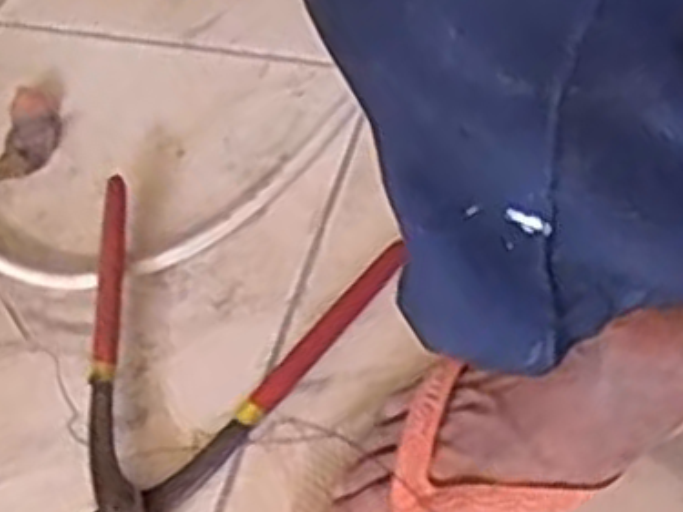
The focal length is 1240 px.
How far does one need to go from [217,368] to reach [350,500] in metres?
0.110

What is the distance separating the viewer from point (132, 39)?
77.3 centimetres

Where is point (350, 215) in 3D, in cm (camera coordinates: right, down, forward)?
(0.5, -2.2, 67.3)

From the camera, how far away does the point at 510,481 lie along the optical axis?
1.721 ft

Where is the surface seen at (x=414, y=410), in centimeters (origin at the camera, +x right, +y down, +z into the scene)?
(3.3, 6.9, 55.5)

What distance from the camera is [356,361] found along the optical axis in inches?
24.60

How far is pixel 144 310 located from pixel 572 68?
45.1cm

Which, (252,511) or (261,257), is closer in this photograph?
(252,511)

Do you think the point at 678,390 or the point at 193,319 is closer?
the point at 678,390

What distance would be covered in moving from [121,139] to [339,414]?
224mm

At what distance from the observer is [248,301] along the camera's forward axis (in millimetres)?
650

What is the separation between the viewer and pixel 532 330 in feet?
1.140

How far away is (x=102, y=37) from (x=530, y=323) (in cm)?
49.5

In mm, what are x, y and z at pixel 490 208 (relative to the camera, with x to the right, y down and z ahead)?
(38, -12, 311)

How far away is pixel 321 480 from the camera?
0.566 m

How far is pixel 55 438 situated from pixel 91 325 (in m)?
0.064

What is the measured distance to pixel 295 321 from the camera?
632 mm

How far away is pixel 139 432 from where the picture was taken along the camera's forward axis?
607 millimetres

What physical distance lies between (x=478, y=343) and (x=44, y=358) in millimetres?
350

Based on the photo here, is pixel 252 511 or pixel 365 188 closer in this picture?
pixel 252 511

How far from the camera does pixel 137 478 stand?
0.587m
